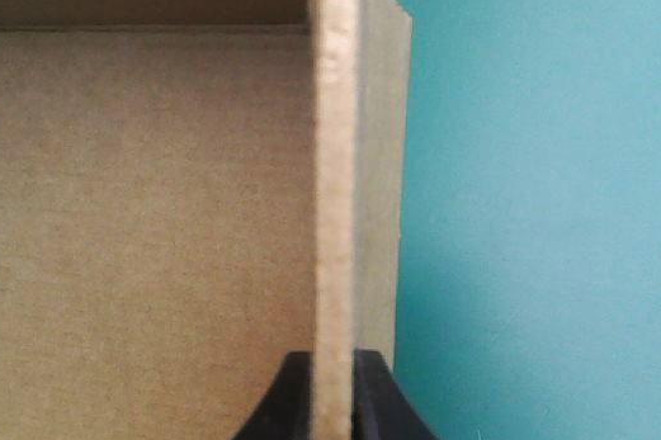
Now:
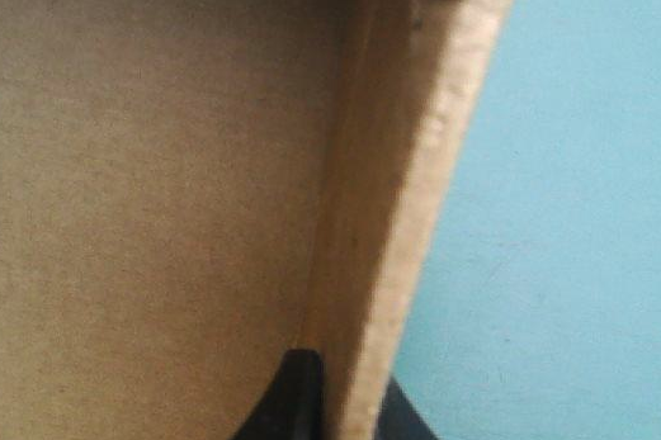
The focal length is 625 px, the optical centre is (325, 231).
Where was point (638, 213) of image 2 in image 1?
[588, 311]
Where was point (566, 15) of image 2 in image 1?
[535, 161]
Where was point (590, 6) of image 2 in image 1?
[554, 155]
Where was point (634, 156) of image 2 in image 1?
[586, 267]
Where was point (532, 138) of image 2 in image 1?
[504, 248]
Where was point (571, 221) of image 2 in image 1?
[532, 313]
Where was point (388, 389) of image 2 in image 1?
on the gripper
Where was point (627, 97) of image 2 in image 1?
[581, 221]
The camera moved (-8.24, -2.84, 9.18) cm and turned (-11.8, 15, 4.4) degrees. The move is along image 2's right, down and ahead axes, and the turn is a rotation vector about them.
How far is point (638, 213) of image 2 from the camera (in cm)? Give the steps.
In image 1: (588, 311)
Lens distortion: small
Corrected for the turn = (588, 311) rotated by (11.8, -15, -4.4) degrees = (410, 167)
Shift in x = 410 − 638 = -228 px
Pixels from centre = 410 − 325 = 85 px
Depth = (focal length × move right − pixels from centre × move ahead) ÷ shift = (625 × (-8.24) − 85 × 9.18) ÷ (-228) = (-5150 − 780.3) ÷ (-228) = -5930.3 ÷ (-228) = 26.0 cm
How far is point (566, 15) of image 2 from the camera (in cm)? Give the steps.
In image 1: (535, 161)
Lens distortion: small
Corrected for the turn = (535, 161) rotated by (11.8, -15, -4.4) degrees = (358, 22)
Shift in x = 358 − 566 = -208 px
Pixels from centre = 358 − 325 = 33 px
Depth = (focal length × move right − pixels from centre × move ahead) ÷ shift = (625 × (-8.24) − 33 × 9.18) ÷ (-208) = (-5150 − 302.94) ÷ (-208) = -5452.94 ÷ (-208) = 26.2 cm
